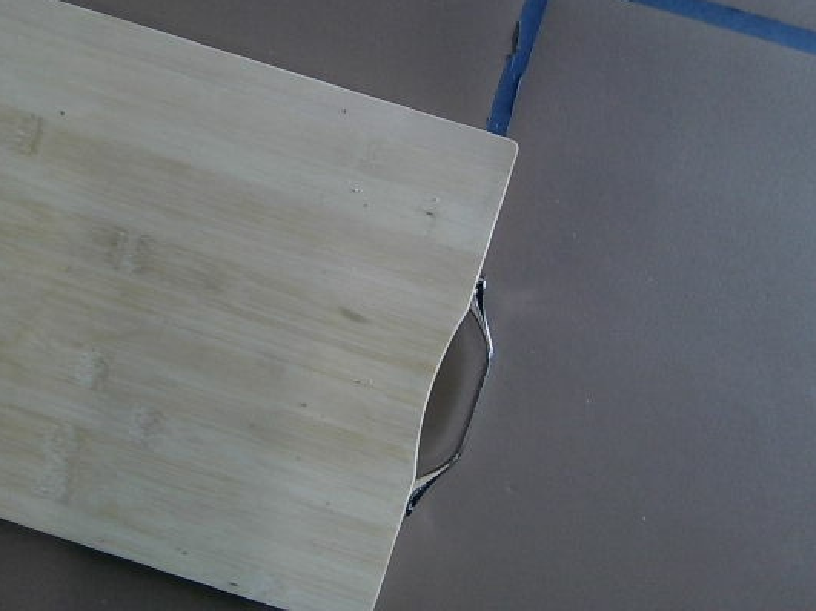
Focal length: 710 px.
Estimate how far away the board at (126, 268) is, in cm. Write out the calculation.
True size ≈ 24.2 cm
Edge pixels: (46, 530), (196, 43)
Apparent size = √((196 − 46)² + (530 − 43)²) = 510 px
Depth = focal length × true size / apparent size = 710 × 24.2 / 510 = 33.7 cm
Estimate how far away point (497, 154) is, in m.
0.33
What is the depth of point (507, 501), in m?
0.34
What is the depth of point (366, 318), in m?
0.33
